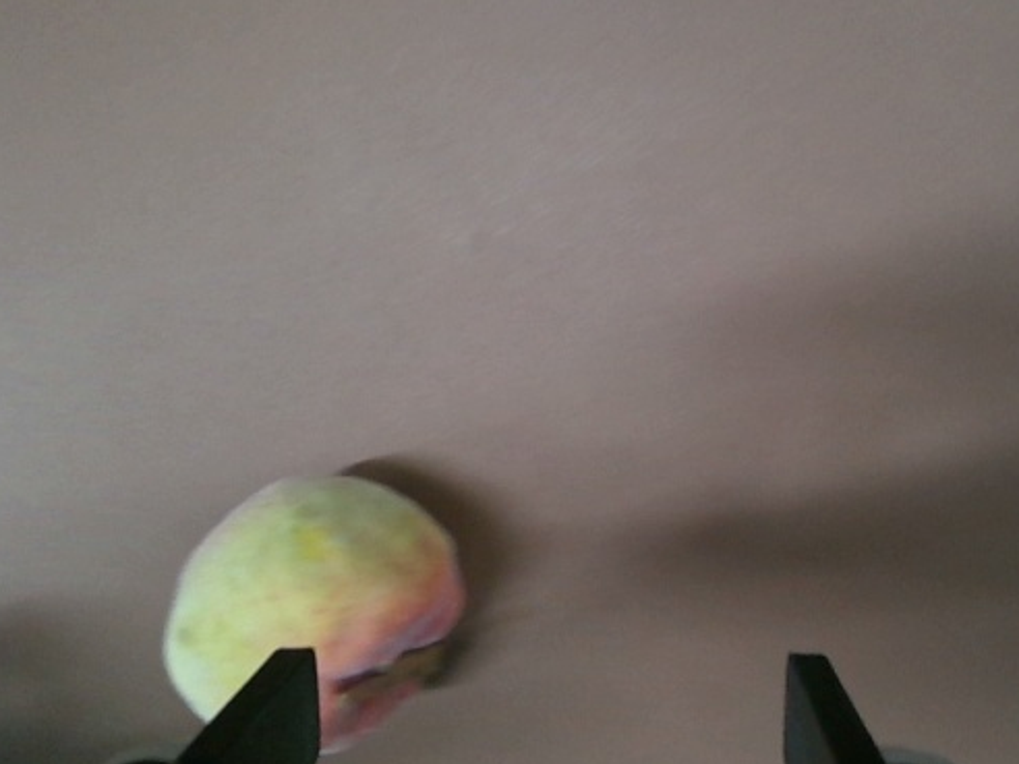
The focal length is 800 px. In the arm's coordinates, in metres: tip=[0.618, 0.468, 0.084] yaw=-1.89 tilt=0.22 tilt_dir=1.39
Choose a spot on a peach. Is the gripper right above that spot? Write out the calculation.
Peach: at (319, 593)
Going straight down, the gripper lands at: (636, 530)
Error right in the image: about -0.069 m
Error up in the image: about 0.001 m
Image right, in the arm's axes = (cos(yaw), sin(yaw)) = (cos(-1.89), sin(-1.89)) = (-0.314, -0.949)
Image up, in the arm's axes = (-sin(yaw), cos(yaw)) = (0.949, -0.314)
Move = error right * image right + error up * image up = -0.069 * (-0.314, -0.949) + 0.001 * (0.949, -0.314) = (0.023, 0.065) m
Goal = tip + move = (0.618, 0.468) + (0.023, 0.065) = (0.641, 0.533) m
Length of the move = sqrt(0.023^2 + 0.065^2) = 0.069 m
Lined up (within 0.02 m)? 0.069 >= 0.02, so no
